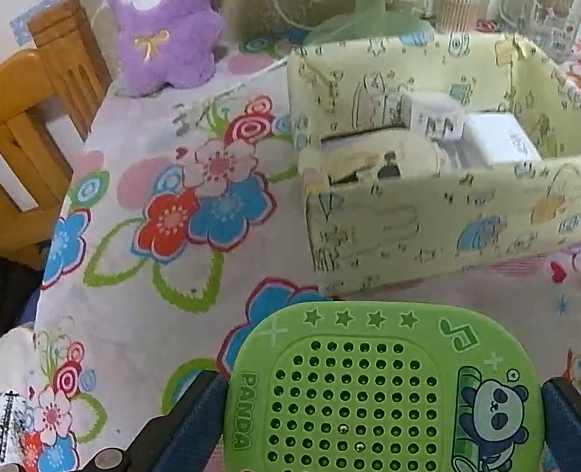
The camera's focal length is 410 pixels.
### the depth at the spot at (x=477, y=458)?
8.5 centimetres

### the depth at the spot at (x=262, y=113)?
39.3 centimetres

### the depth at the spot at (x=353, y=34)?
41.6 centimetres

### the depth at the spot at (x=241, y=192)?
32.7 centimetres

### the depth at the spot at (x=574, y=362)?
19.8 centimetres

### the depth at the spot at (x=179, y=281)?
28.5 centimetres

